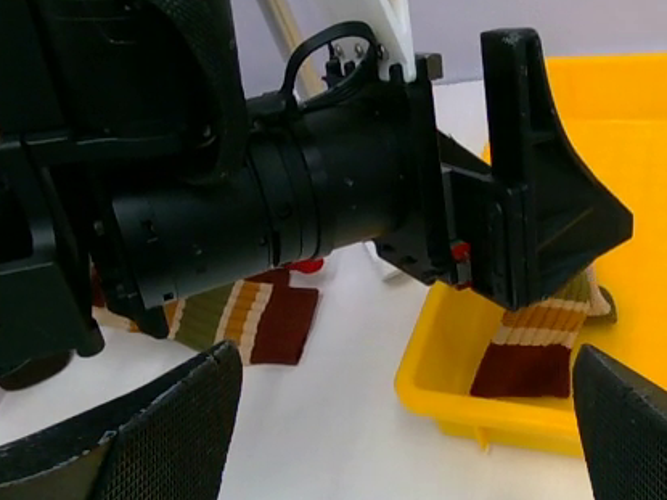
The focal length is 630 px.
Would you say the argyle sock at column 526, row 362 is left or right of the gripper?
right
Question for the scene: gripper goes 30 cm ahead in its facing direction — is the argyle sock at column 526, row 362 still beyond it?
no
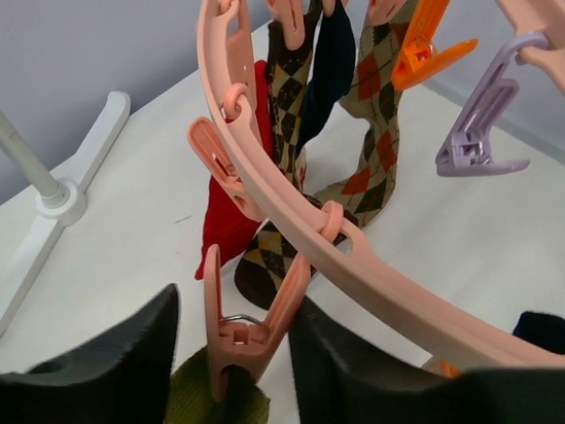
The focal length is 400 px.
Would you say the argyle sock at column 374, row 196 is left or right of the gripper?
right
Question for the scene: gripper goes 31 cm ahead in its facing direction — is the argyle sock at column 374, row 196 still beyond it?
no
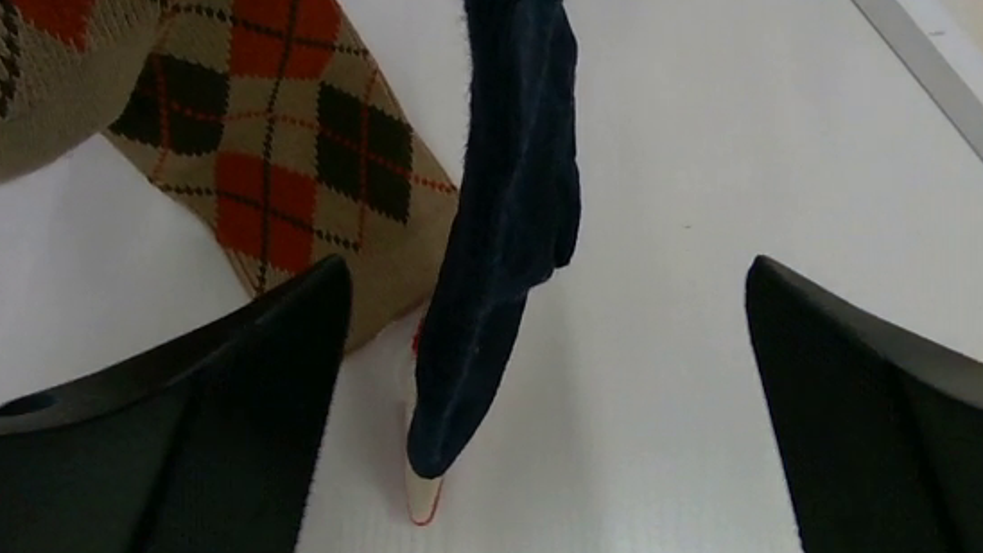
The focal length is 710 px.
Would you say the argyle sock at column 164, row 11 is left or right of the gripper?
left
Question for the scene: gripper goes 2 cm ahead in its facing direction — is the argyle sock at column 164, row 11 still beyond it?
yes
